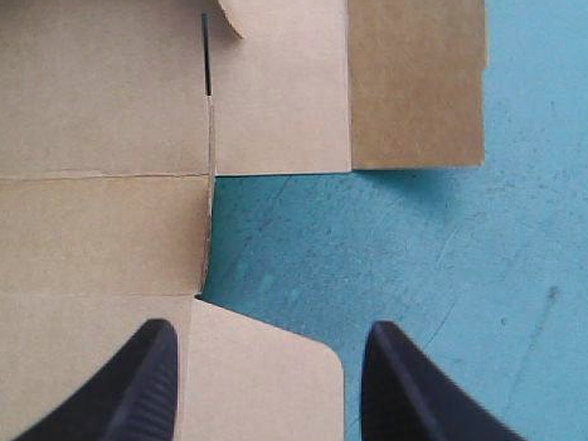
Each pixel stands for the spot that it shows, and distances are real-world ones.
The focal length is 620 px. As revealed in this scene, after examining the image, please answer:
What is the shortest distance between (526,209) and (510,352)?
0.100m

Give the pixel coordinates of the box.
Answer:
(37,117)

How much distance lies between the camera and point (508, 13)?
1.660 feet

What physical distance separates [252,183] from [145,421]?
373 mm

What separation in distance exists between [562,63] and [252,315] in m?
0.302

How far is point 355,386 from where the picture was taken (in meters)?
0.403

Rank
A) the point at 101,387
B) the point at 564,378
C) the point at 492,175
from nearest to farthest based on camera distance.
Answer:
the point at 101,387, the point at 564,378, the point at 492,175

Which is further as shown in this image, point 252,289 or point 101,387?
point 252,289

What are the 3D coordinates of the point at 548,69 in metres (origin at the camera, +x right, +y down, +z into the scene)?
(0.193, -0.115, 0.484)

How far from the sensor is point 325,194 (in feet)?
1.501

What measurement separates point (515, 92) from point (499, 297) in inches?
6.36

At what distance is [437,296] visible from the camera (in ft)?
1.389

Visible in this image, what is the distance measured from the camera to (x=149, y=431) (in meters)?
0.098

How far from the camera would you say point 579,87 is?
0.476 m

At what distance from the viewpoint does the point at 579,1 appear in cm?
50.5

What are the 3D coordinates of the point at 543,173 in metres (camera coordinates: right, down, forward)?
(0.176, -0.034, 0.452)

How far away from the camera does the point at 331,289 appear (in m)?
0.430
